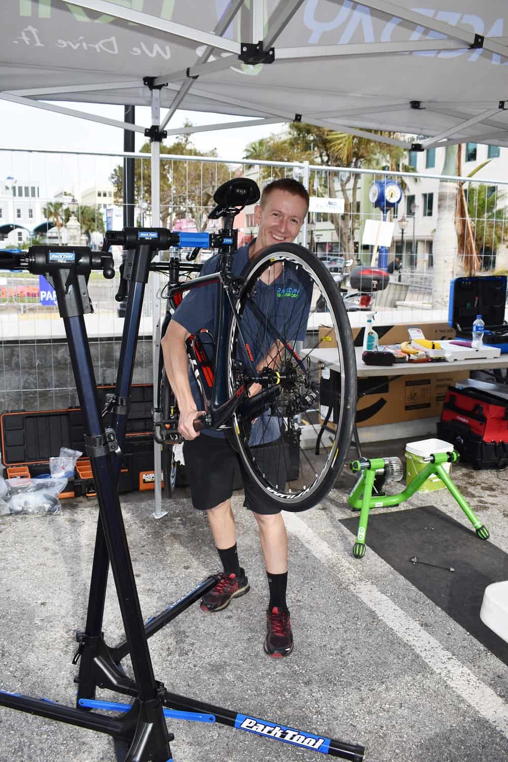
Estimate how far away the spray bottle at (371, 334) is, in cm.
403.9
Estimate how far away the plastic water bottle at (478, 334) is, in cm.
444.5
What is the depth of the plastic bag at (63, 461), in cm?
362.1
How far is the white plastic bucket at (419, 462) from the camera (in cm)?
362.5
